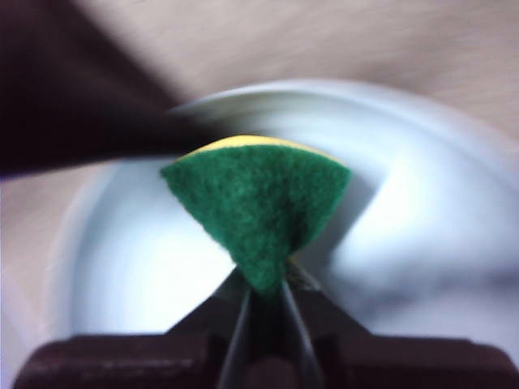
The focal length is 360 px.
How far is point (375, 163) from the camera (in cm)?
23.6
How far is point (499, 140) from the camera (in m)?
0.259
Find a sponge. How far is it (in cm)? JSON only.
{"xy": [263, 194], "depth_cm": 11.9}
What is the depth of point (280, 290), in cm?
11.0
